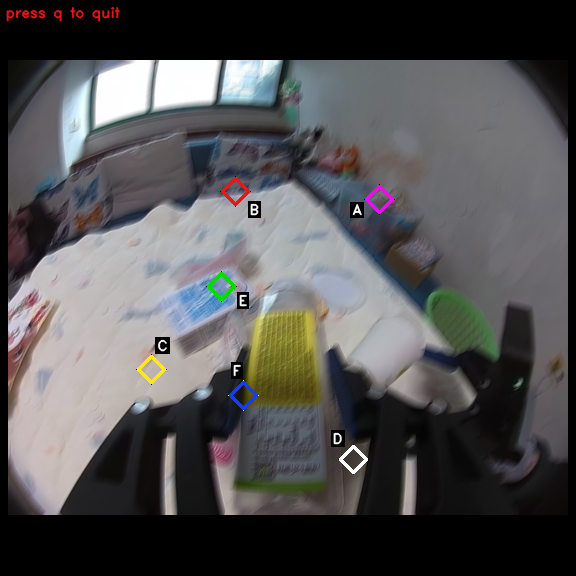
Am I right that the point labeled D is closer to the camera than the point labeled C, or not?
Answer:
Yes
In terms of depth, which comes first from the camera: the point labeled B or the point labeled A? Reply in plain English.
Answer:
Pretty sure it's the point labeled A.
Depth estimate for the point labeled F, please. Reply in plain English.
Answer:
Estimated at 8.8 centimeters.
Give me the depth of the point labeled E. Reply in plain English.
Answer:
I'd estimate 24.2 centimeters.
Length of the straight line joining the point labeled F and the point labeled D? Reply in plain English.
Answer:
Close to 16.8 centimeters.
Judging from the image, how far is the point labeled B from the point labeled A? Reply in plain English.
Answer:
About 86.8 centimeters, straight-line.
